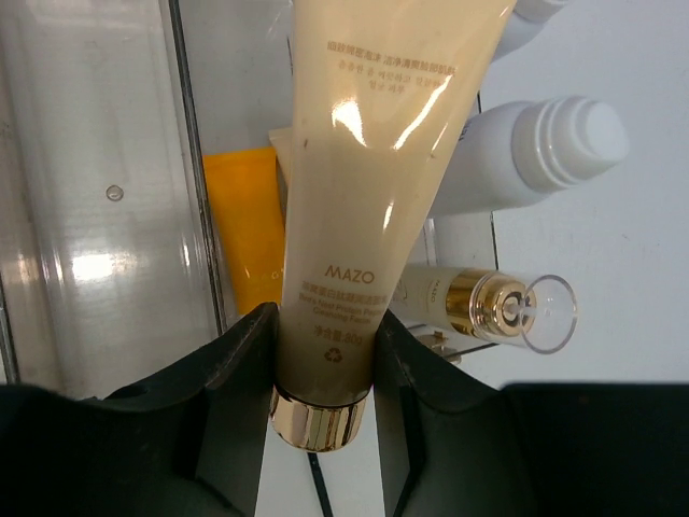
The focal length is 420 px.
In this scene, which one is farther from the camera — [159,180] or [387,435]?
[159,180]

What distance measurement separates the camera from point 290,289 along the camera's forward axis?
0.121m

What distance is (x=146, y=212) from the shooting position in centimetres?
22.7

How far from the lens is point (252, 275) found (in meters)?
0.227

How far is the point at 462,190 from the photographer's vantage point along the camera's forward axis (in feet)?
0.594

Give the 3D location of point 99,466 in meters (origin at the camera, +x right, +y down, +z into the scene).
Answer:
(-0.026, 0.022, 0.045)

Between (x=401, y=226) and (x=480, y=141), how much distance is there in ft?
0.255

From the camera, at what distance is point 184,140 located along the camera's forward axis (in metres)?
0.233

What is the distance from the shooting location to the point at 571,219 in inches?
13.54

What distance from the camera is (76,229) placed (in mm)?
215

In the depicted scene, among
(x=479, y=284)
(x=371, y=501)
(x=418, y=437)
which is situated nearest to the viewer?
(x=418, y=437)

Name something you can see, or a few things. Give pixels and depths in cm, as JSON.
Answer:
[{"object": "small gold-capped bottle", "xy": [474, 307], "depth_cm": 20.2}, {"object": "orange tube", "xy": [245, 227], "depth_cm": 22.8}, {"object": "beige tube", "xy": [366, 194], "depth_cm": 10.3}]

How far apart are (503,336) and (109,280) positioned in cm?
20.2

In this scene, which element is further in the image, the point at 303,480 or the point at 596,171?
the point at 303,480

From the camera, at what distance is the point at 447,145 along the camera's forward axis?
0.105m

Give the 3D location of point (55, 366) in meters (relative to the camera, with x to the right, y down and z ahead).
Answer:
(-0.145, 0.051, 0.212)

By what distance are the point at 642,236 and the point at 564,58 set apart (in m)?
0.173

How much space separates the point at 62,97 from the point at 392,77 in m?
0.197
